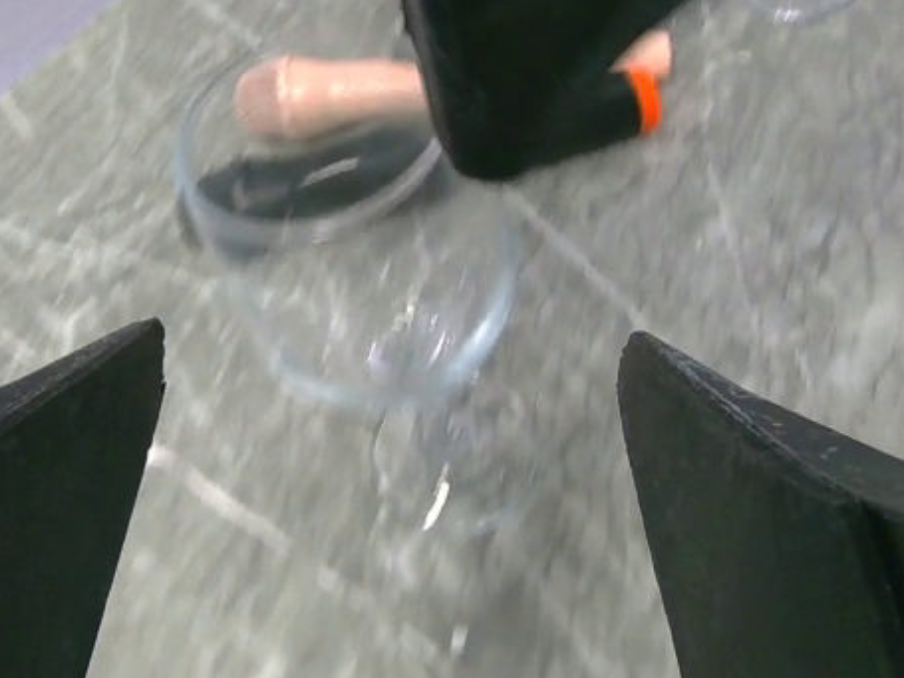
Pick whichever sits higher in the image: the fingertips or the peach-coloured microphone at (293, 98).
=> The peach-coloured microphone at (293, 98) is higher in the image.
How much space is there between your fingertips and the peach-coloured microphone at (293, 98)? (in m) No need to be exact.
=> About 0.29 m straight-line.
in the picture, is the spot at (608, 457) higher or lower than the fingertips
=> The spot at (608, 457) is lower in the picture.
